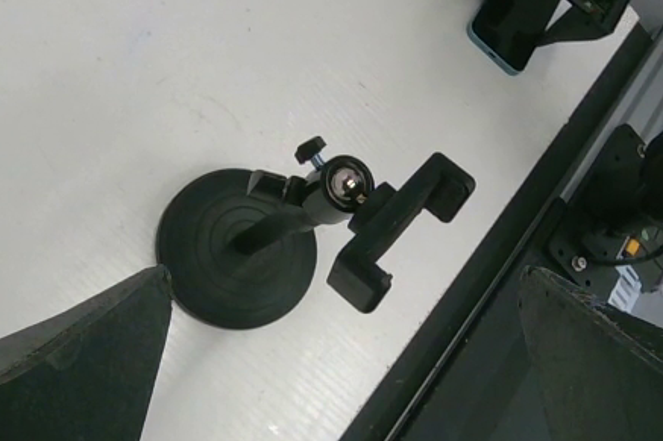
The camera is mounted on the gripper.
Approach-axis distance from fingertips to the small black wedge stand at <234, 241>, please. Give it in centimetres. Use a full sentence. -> Ignoring sideways offset, the small black wedge stand at <234, 241> is ahead of the fingertips along the gripper's axis by 15.7 centimetres.
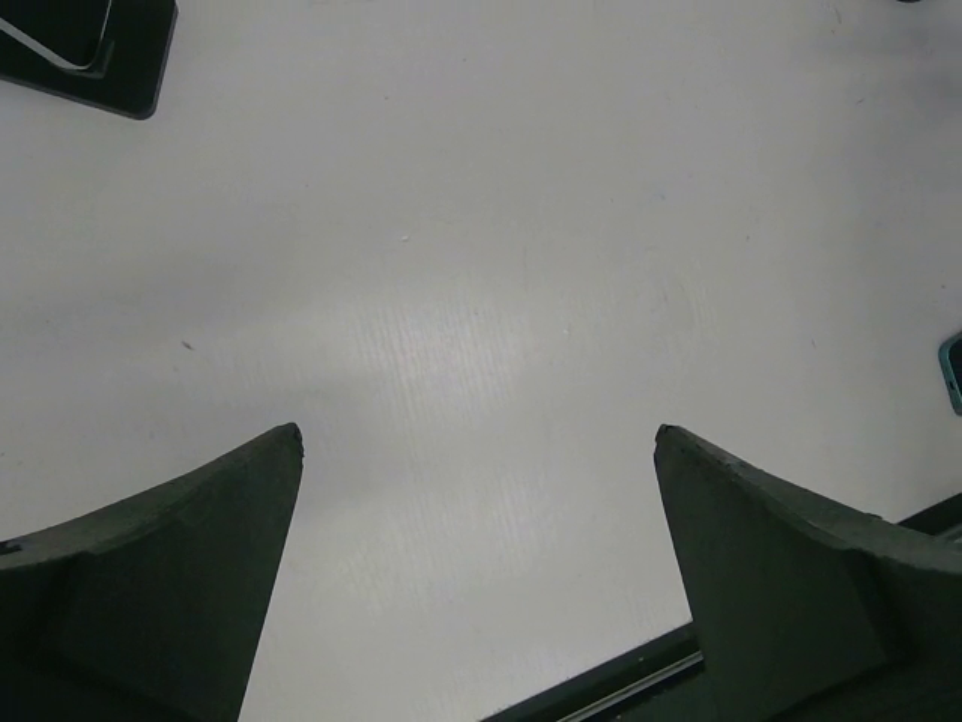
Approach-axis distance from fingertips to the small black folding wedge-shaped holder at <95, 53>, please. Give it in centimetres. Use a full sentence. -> Ignoring sideways offset, the small black folding wedge-shaped holder at <95, 53> is ahead of the fingertips along the gripper's axis by 22.2 centimetres.
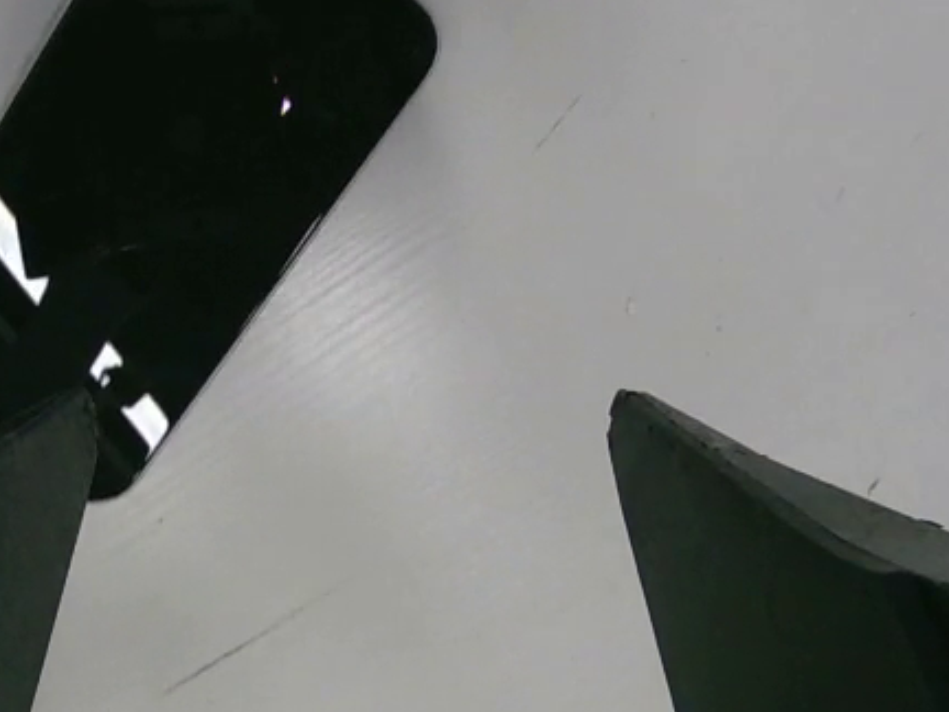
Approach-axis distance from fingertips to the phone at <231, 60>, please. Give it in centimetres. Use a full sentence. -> Ignoring sideways offset, the phone at <231, 60> is ahead of the fingertips along the gripper's axis by 7.8 centimetres.
